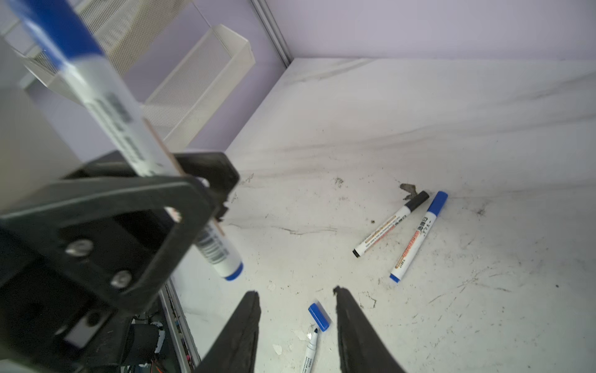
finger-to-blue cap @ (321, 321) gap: 25.1cm
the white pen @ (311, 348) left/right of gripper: right
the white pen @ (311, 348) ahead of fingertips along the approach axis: 10.0cm
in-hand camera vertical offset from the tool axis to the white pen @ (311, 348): 24.1cm down
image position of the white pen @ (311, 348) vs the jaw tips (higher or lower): lower
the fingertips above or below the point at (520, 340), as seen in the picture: above
